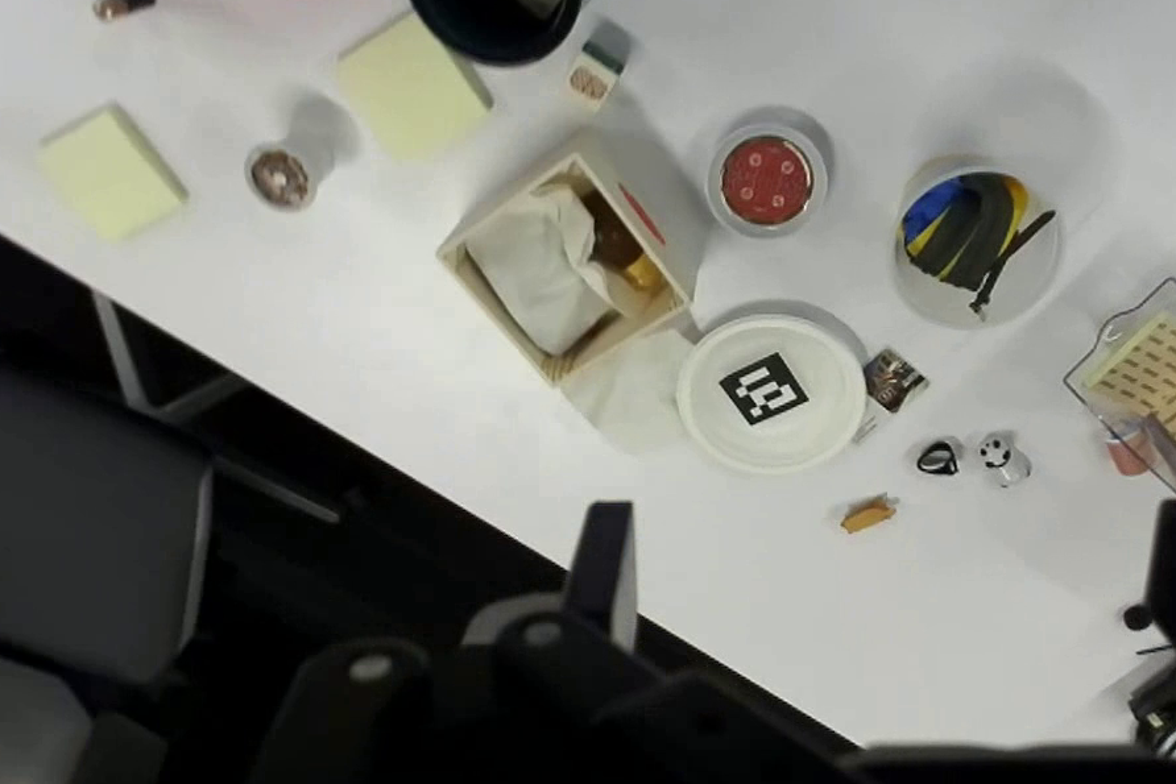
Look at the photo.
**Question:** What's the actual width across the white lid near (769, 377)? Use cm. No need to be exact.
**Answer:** 15 centimetres

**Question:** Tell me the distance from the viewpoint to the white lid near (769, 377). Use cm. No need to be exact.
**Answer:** 79 centimetres

